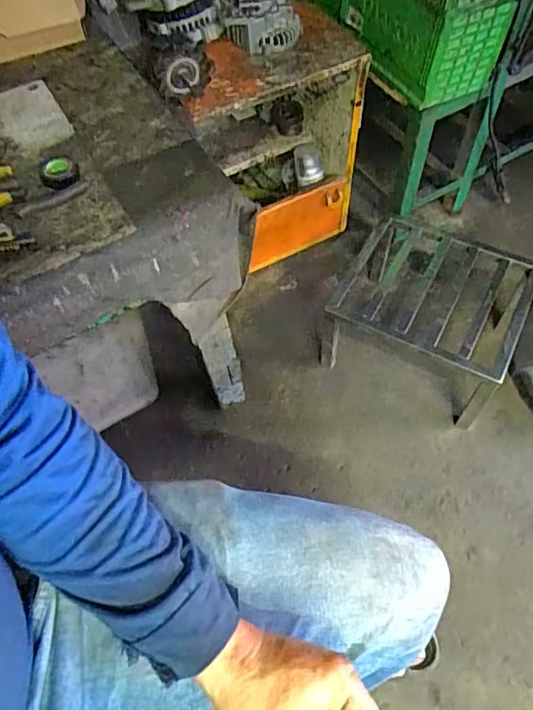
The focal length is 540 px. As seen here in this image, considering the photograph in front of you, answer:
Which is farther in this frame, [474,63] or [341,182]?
[341,182]

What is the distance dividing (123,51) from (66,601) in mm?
919

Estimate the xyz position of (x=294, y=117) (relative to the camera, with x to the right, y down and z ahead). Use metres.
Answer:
(0.063, -0.547, 1.227)

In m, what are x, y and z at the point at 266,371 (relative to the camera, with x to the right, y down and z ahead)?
(0.000, 0.036, 1.201)

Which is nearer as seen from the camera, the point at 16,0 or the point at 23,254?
the point at 23,254

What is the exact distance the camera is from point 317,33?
3.740ft

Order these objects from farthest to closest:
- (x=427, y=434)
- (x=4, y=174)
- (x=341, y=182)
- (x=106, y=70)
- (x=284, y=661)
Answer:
(x=341, y=182)
(x=427, y=434)
(x=106, y=70)
(x=4, y=174)
(x=284, y=661)

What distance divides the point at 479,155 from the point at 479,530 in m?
0.864

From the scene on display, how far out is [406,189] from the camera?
133.5 cm

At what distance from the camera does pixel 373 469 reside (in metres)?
1.098

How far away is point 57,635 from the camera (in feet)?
1.237

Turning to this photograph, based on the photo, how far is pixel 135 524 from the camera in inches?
15.03

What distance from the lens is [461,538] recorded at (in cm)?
102.0

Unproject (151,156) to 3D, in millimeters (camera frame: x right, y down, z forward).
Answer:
(-165, -286, 767)

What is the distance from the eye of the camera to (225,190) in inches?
29.33

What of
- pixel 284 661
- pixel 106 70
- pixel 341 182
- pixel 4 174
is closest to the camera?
pixel 284 661

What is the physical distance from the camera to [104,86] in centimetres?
87.5

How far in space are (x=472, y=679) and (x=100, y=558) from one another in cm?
79.8

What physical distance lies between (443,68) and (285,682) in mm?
1015

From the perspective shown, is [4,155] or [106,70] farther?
[106,70]

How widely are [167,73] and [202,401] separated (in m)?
0.637

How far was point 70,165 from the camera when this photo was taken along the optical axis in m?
0.749

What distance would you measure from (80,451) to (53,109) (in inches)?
26.71
